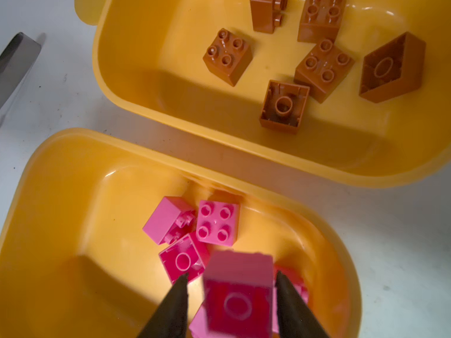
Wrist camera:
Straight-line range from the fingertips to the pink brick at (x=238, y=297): 0.4 inches.
